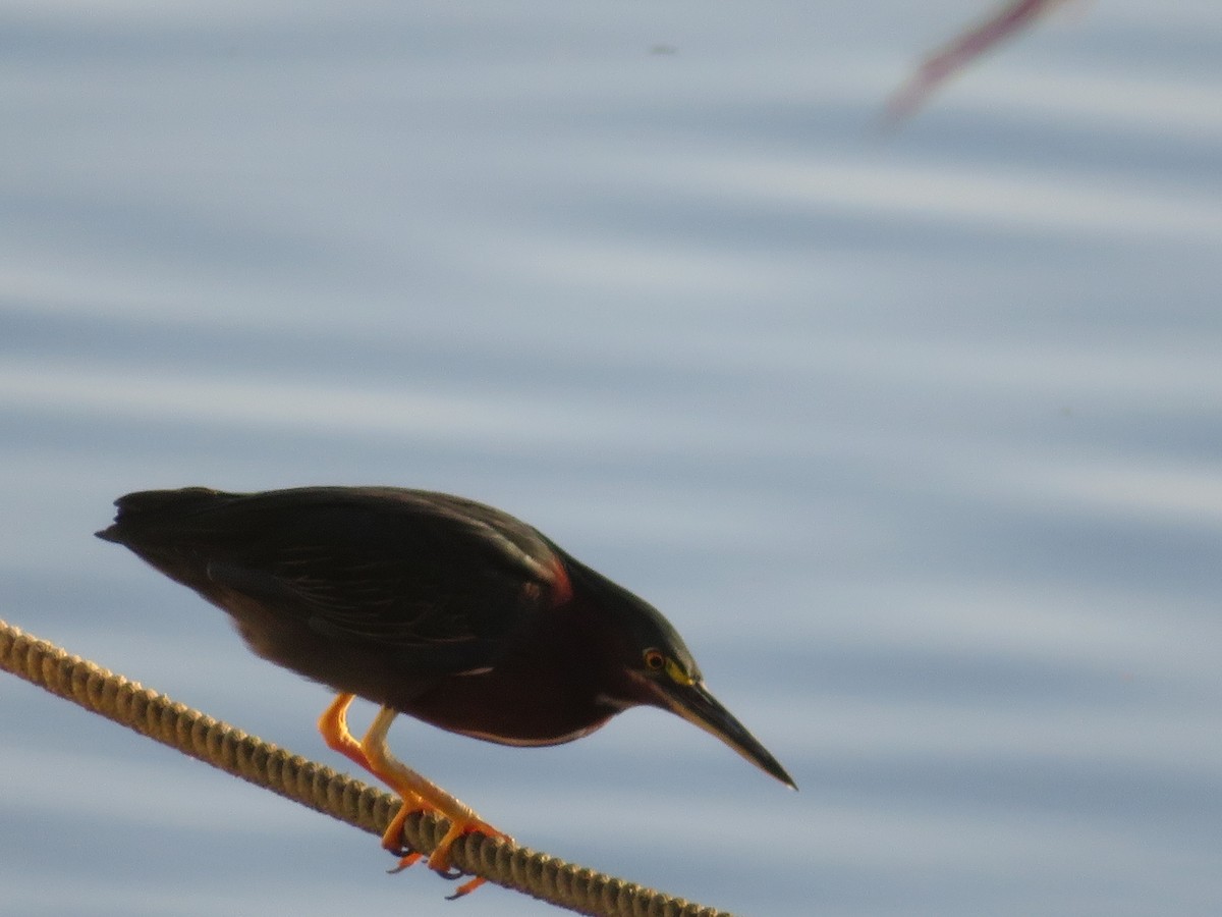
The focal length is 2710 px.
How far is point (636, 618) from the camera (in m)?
1.182
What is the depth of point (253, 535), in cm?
121.3
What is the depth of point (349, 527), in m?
1.201
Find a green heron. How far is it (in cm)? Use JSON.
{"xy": [426, 624], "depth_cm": 118.6}
